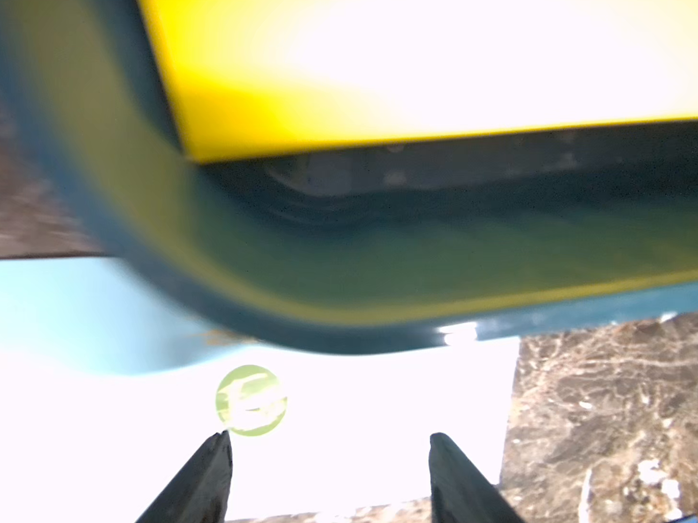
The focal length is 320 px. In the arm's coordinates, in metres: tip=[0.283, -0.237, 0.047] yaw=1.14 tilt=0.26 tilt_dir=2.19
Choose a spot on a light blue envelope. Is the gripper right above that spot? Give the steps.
Light blue envelope: pixel (93, 409)
Where the gripper would land: (310, 379)
Error right in the image ≈ -0.081 m
Error up in the image ≈ -0.005 m
Image right, in the arm's axes = (cos(yaw), sin(yaw)) = (cos(1.14), sin(1.14)) = (0.418, 0.909)
Image up, in the arm's axes = (-sin(yaw), cos(yaw)) = (-0.909, 0.418)
Move = error right × image right + error up × image up = -0.081 × (0.418, 0.909) + (-0.005) × (-0.909, 0.418) = (-0.029, -0.076) m
Goal = tip + move = (0.283, -0.237) + (-0.029, -0.076) = (0.254, -0.313) m
Distance to move = √((-0.029)² + (-0.076)²) = 0.081 m
Lined up (within 0.02 m)? 0.081 ≥ 0.02, so no
